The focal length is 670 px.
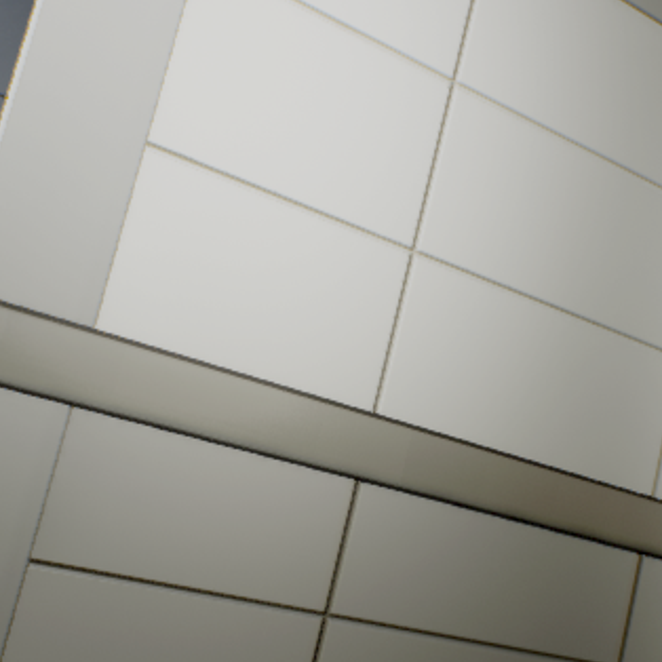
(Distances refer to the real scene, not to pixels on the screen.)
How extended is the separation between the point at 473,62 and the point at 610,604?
165 cm

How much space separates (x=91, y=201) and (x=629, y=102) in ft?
5.47

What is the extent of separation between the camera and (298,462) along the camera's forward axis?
164 cm

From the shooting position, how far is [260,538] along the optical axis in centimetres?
162

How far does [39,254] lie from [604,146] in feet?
5.49

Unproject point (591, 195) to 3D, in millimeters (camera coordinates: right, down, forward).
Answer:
(788, -391, 2156)

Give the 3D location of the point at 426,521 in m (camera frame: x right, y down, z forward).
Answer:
(0.26, 0.53, 1.80)

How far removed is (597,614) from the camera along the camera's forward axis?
1.96 metres

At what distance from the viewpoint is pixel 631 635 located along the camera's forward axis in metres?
2.00

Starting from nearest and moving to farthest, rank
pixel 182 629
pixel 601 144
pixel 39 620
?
1. pixel 39 620
2. pixel 182 629
3. pixel 601 144

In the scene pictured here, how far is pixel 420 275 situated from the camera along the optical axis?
1.90m

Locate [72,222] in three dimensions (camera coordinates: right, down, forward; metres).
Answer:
(-0.58, -0.23, 1.55)

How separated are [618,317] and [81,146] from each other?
160 centimetres

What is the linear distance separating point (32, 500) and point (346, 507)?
76 cm

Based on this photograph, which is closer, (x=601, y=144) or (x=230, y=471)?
(x=230, y=471)

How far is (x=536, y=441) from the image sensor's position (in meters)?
1.96

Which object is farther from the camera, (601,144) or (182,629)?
(601,144)

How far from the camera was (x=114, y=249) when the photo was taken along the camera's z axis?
5.17ft

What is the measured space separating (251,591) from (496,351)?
96 centimetres

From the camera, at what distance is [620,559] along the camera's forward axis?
2.02m

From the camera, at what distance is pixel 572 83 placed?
2182 mm

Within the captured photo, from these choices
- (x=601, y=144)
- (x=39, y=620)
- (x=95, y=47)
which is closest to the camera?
(x=39, y=620)
